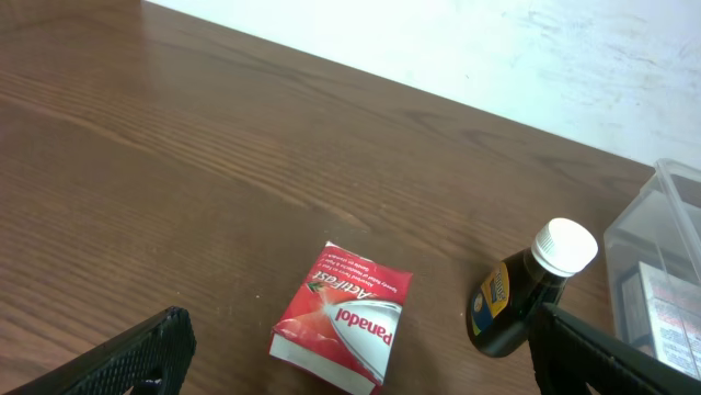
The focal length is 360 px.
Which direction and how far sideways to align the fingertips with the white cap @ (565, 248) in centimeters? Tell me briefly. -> Roughly 12 centimetres right for the white cap @ (565, 248).
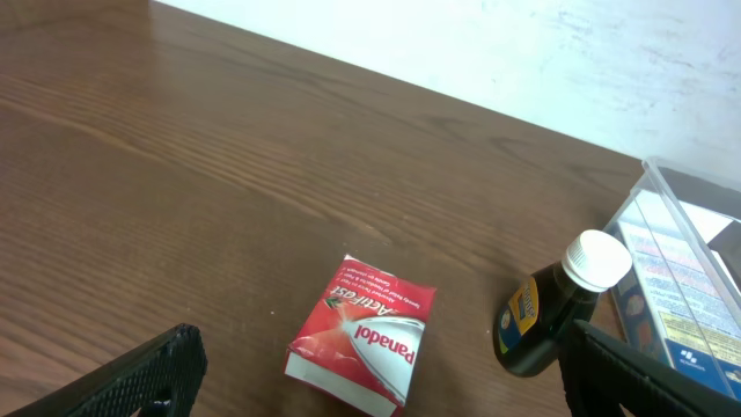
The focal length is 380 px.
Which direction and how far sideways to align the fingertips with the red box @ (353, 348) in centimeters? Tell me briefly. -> Roughly 1 centimetre left for the red box @ (353, 348).
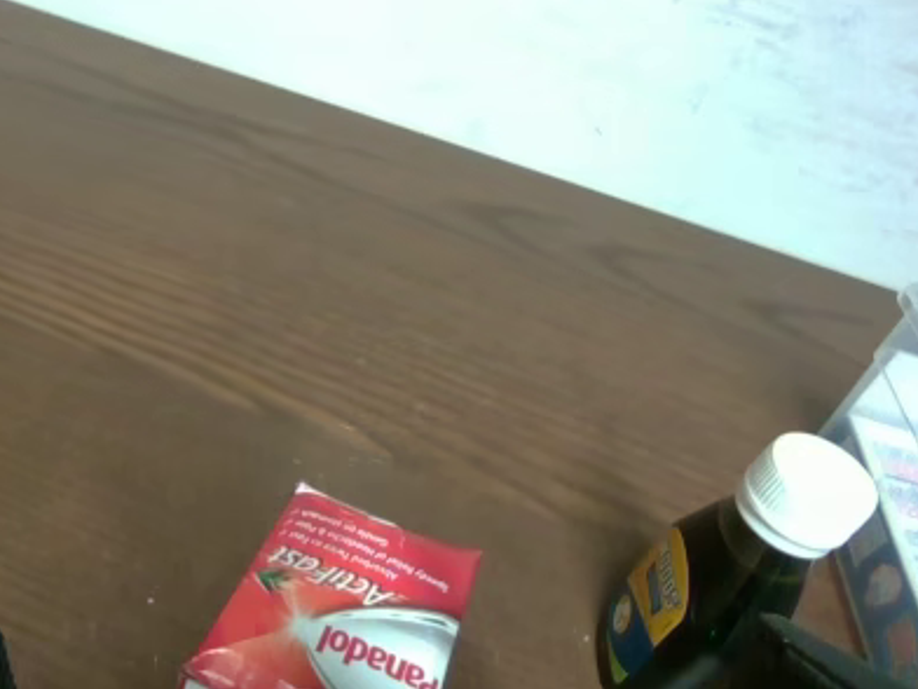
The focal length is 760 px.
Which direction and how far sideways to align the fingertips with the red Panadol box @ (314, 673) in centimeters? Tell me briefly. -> Roughly 1 centimetre left for the red Panadol box @ (314, 673).
